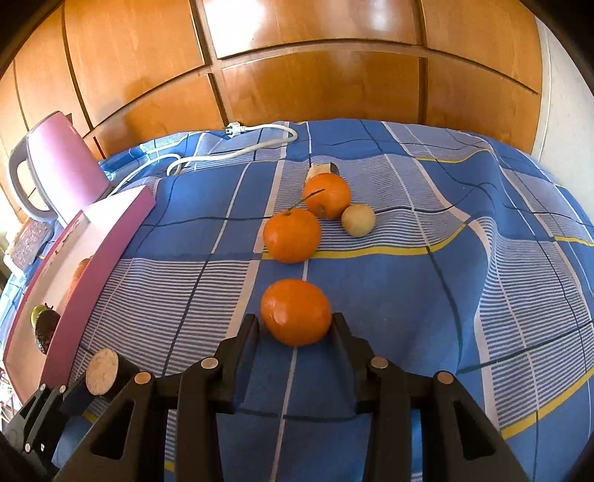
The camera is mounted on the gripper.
Along the viewing direction, how far away is the orange at (296, 312) in millimeters?

104

Is it the spot at pixel (407, 169) or the spot at pixel (256, 142) that's farther from the camera?

spot at pixel (256, 142)

need distance the spot at pixel (333, 363) to the orange at (296, 312)
(Unit: millimeters)

36

Which of the two, the spot at pixel (333, 363) or the spot at pixel (420, 154), is further from the camera?

spot at pixel (420, 154)

Estimate the distance from the camera to the spot at pixel (331, 96). (Unit: millimeters)

336

the spot at pixel (247, 105) or the spot at pixel (251, 277) nearer to camera

spot at pixel (251, 277)

Quick check: how far is the spot at pixel (251, 277) from the spot at pixel (420, 154) in millimeters?

270

